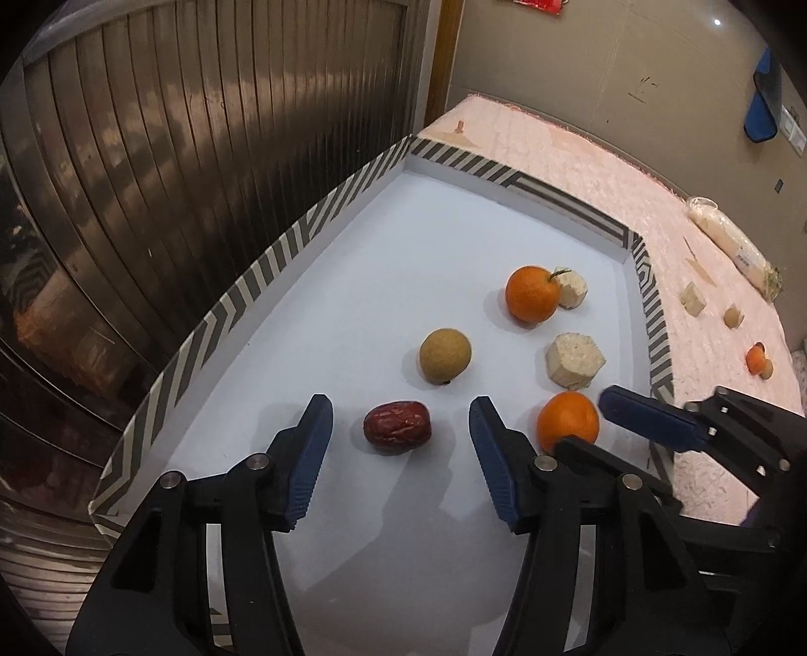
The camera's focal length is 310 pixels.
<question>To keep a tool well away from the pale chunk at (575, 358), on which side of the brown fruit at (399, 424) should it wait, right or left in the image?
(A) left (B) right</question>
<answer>(A)</answer>
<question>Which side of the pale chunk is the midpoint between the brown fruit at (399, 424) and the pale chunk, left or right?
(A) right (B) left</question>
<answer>(B)</answer>
